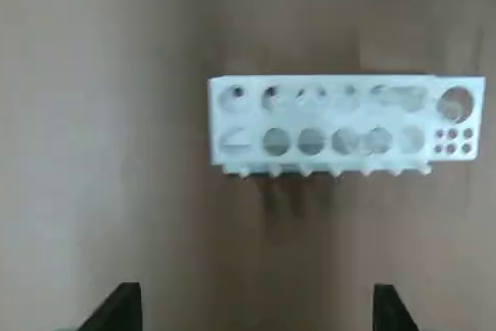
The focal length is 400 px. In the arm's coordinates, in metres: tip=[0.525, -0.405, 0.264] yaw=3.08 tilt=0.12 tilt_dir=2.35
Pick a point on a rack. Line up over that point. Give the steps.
Rack: at (346, 121)
Where the gripper would land: (253, 158)
Offset right in the image ~ 0.073 m
Offset up in the image ~ 0.049 m
Image right, in the arm's axes = (cos(yaw), sin(yaw)) = (cos(3.08), sin(3.08)) = (-0.998, 0.062)
Image up, in the arm's axes = (-sin(yaw), cos(yaw)) = (-0.062, -0.998)
Move = offset right * image right + offset up * image up = 0.073 * (-0.998, 0.062) + 0.049 * (-0.062, -0.998) = (-0.076, -0.044) m
New position = tip + move = (0.525, -0.405) + (-0.076, -0.044) = (0.449, -0.449) m
Distance to move = sqrt((-0.076)**2 + (-0.044)**2) = 0.088 m
Lined up already (within 0.02 m)? 0.088 >= 0.02, so no
